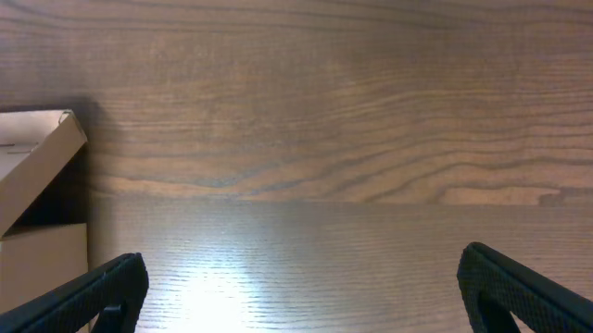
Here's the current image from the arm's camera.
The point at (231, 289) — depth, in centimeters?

33.4cm, roughly.

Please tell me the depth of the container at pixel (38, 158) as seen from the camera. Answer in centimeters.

Roughly 28.4cm from the viewpoint.

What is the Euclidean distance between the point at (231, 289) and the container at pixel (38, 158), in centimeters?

23.2cm or so.

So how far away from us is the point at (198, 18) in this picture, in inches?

Roughly 13.8in.

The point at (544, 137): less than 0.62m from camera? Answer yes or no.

Yes.

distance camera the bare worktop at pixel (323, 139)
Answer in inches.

Roughly 13.2in.

